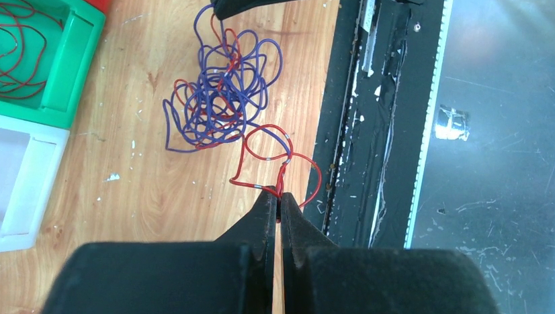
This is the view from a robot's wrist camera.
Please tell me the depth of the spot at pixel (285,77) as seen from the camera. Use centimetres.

about 36.2 cm

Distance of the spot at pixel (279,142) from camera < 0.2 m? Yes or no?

no

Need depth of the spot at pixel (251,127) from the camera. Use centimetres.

about 35.4 cm

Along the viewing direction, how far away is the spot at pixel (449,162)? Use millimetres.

about 417 mm

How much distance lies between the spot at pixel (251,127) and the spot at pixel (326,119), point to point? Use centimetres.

about 10.1 cm

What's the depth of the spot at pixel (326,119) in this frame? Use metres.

about 0.381 m

